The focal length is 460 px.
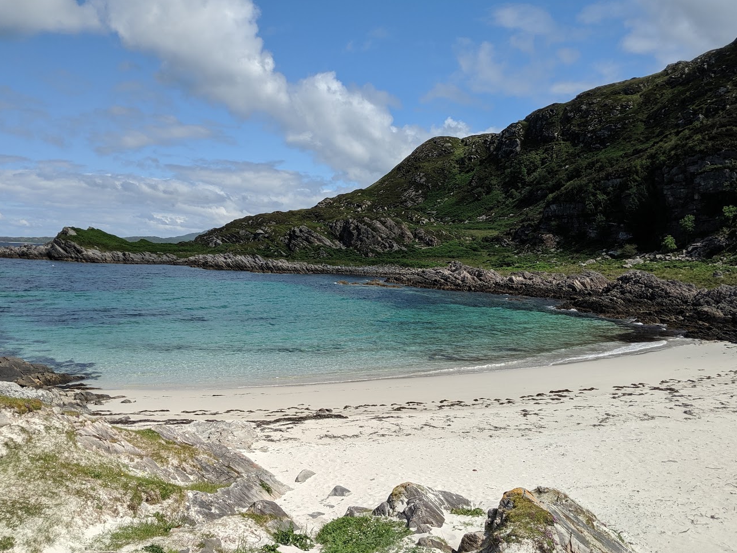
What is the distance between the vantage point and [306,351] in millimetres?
29160

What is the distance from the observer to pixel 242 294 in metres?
59.6

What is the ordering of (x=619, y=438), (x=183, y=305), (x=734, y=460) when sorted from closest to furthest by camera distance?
(x=734, y=460), (x=619, y=438), (x=183, y=305)

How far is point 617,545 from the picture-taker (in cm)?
773

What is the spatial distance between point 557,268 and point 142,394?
212ft

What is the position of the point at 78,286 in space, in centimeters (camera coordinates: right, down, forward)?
(-3622, 126, 5994)

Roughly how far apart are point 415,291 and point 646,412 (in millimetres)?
50328

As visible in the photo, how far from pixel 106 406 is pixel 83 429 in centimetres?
964

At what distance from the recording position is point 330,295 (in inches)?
2419

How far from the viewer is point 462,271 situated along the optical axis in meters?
72.7

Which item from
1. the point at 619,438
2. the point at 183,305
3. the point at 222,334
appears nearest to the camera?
the point at 619,438

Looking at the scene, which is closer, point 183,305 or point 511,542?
point 511,542

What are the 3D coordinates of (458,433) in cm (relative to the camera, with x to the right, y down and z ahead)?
(304, 527, 1558)

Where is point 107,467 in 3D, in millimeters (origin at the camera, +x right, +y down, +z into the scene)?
(-4781, 3513, 8870)

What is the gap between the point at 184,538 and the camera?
7500 millimetres

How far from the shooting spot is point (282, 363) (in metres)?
26.1

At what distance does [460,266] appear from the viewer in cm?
7483

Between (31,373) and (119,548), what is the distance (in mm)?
17914

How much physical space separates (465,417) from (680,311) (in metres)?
32.7

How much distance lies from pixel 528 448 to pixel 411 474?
408cm

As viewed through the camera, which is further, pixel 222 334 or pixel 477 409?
pixel 222 334

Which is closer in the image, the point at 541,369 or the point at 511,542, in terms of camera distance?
the point at 511,542

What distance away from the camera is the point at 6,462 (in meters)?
7.97
